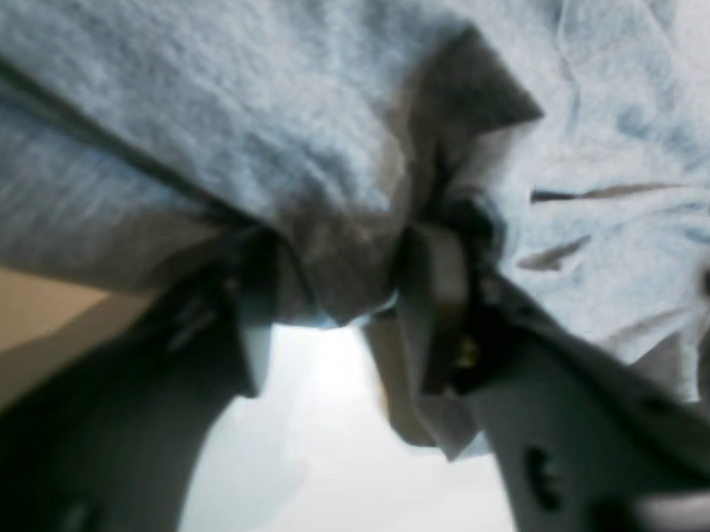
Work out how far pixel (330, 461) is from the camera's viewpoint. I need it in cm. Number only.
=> 14.1
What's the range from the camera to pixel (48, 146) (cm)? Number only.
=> 9.0
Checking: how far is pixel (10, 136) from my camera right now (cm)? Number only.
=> 8.7
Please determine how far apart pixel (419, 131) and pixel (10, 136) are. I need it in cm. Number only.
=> 10.6
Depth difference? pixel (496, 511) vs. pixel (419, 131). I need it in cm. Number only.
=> 4.7
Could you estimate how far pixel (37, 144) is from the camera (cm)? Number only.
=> 8.9
